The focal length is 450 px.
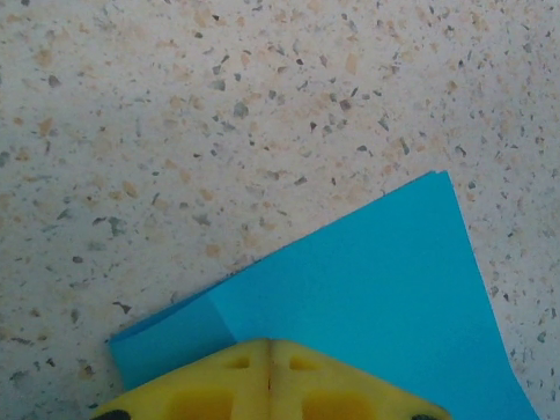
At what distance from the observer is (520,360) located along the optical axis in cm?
13.8

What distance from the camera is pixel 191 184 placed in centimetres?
9.2

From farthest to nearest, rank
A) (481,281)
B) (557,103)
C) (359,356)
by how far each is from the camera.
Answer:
1. (557,103)
2. (481,281)
3. (359,356)

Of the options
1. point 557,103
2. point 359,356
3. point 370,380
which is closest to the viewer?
point 370,380

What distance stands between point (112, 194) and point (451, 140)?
0.10 m

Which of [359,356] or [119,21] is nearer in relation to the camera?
[119,21]

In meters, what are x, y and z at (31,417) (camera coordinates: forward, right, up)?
(0.075, -0.042, -0.035)

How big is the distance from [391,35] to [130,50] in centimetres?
7.2

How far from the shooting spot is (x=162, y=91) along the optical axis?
91mm

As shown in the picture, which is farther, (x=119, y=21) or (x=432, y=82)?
(x=432, y=82)

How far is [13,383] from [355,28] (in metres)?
0.11

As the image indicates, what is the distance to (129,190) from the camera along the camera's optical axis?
86 mm

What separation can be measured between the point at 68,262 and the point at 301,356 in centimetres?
4.6

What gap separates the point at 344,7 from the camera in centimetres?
11.6

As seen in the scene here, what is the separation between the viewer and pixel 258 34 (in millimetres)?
103

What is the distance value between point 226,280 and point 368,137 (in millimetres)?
53

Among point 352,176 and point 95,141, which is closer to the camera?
point 95,141

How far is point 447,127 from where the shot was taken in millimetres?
131

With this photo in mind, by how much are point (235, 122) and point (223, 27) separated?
0.02 m

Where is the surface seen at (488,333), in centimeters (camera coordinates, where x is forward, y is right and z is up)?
(13.3, 6.1, -3.6)

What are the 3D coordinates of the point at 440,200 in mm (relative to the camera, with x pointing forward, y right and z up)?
(127, 45, 3)

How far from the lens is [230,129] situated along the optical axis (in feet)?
0.32

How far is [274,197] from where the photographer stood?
0.334 feet
